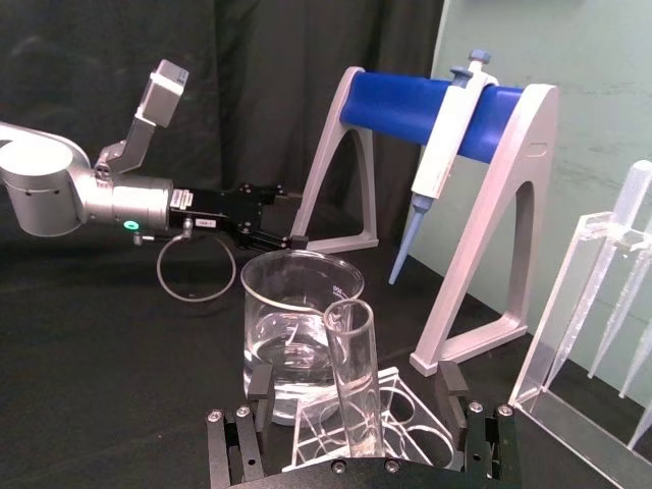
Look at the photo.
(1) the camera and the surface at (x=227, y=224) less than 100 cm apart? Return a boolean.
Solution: True
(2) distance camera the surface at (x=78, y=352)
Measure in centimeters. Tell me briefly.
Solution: The camera is 38.0 cm from the surface at (x=78, y=352).
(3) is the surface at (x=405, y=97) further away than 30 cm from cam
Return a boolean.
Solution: True
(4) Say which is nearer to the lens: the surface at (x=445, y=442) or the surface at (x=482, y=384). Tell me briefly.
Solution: The surface at (x=445, y=442).
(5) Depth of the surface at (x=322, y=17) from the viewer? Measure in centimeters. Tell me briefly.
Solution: The camera is 82.1 cm from the surface at (x=322, y=17).
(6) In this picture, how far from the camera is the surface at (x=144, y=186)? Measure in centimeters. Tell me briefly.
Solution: Close to 41.0 cm.
